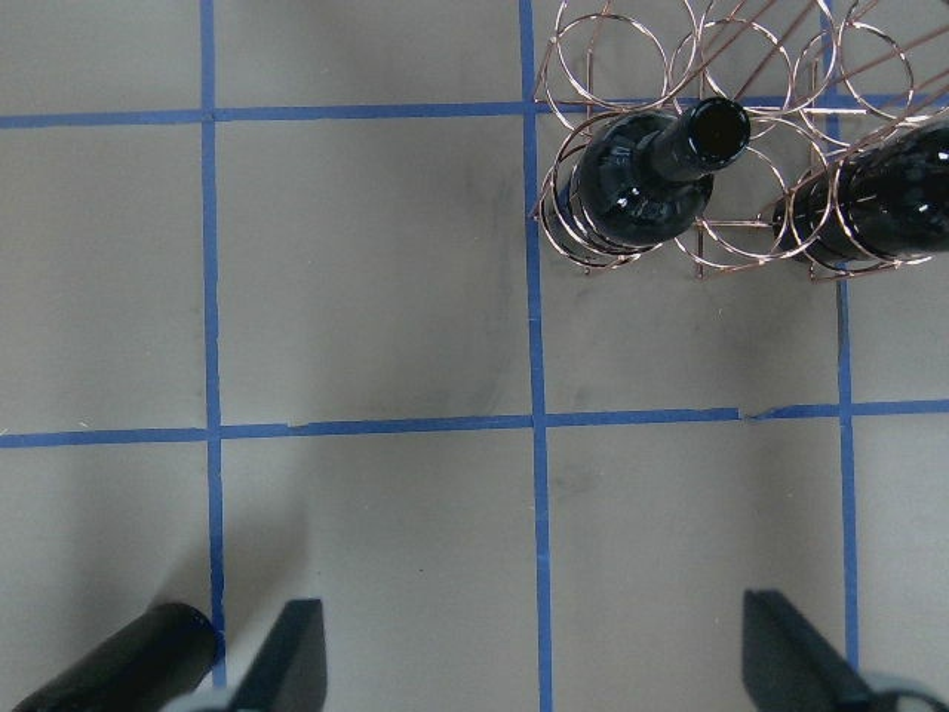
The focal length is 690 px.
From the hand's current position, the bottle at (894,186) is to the right.
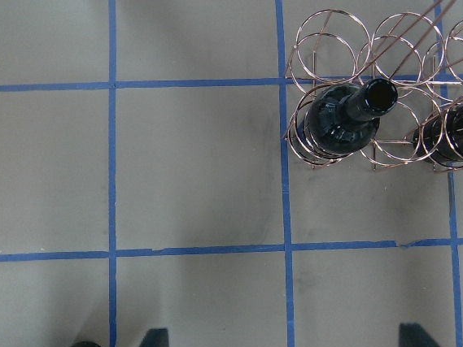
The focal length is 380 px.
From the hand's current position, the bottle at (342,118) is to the right.
